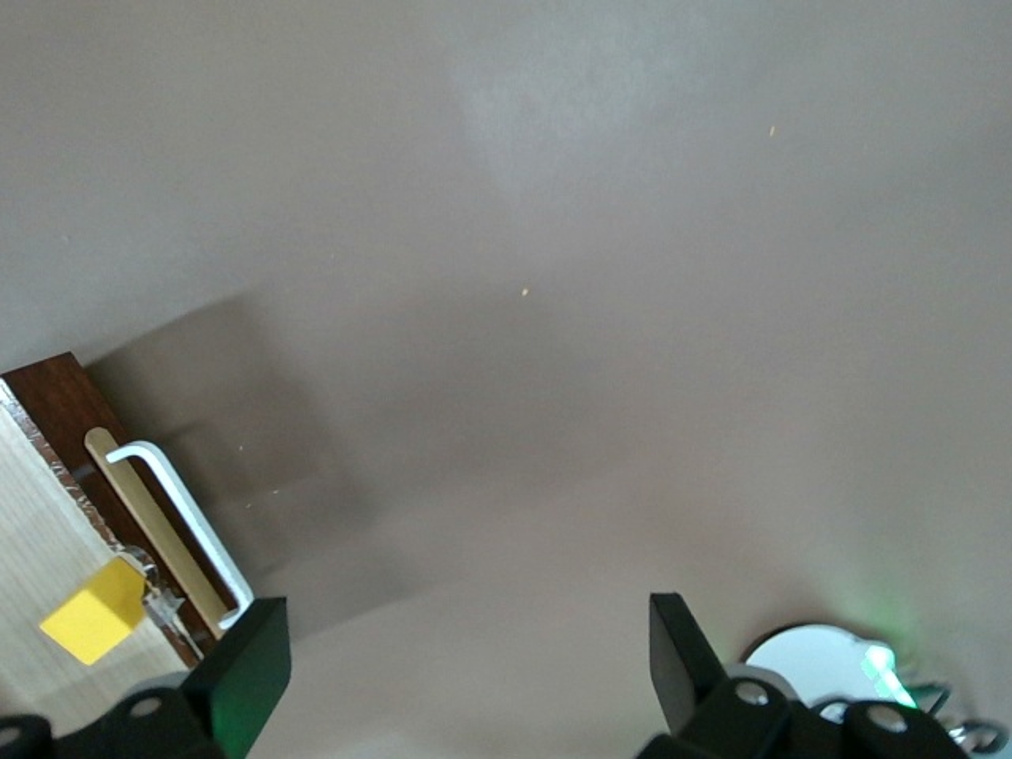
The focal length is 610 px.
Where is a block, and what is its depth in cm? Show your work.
Position in the image: (94, 611)
Edges: (79, 589), (124, 640)
Span in the image = √((124 − 79)² + (640 − 589)²) = 68 px
Real span ≈ 5.1 cm
Distance from the camera = focal length × real span / span in the image = 610 × 5.1 / 68 = 45.8 cm
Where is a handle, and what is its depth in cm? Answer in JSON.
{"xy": [184, 514], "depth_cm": 46.4}
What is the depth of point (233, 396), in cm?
58.2
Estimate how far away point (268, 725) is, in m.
0.704
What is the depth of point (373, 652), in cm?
67.3
